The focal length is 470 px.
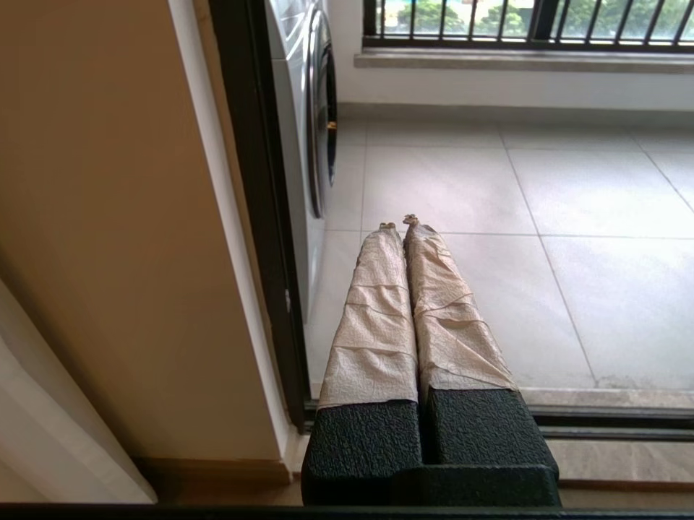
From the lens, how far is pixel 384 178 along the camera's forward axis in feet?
5.916

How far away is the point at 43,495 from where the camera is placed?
61.3 cm

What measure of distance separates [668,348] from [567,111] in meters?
1.255

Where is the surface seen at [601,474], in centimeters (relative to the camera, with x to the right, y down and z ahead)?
(53.3, 44.9, 95.0)

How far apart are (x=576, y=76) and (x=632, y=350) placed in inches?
50.81

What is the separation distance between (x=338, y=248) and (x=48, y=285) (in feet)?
3.263

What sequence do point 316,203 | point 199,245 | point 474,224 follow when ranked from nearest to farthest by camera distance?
point 199,245
point 316,203
point 474,224

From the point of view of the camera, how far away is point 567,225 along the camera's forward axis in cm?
158.8

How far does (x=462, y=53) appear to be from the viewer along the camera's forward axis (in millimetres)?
1965

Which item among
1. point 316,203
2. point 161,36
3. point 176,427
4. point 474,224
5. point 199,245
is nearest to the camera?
point 161,36

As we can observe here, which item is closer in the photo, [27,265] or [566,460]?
[27,265]

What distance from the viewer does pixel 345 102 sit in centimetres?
209.5

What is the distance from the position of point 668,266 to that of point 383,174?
1014 mm

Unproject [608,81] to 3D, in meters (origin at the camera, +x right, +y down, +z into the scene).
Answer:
(1.121, -0.763, 1.978)

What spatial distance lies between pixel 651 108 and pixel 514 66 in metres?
0.681

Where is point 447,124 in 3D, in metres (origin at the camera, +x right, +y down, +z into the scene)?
(0.455, -0.604, 2.102)

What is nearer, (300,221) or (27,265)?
(27,265)

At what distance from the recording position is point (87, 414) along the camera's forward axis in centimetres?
69.2

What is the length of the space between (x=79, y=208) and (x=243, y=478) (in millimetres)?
651

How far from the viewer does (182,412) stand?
0.793 metres

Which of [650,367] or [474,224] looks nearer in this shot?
[650,367]

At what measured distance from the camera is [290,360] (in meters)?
0.838

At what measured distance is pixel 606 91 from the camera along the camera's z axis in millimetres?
2008
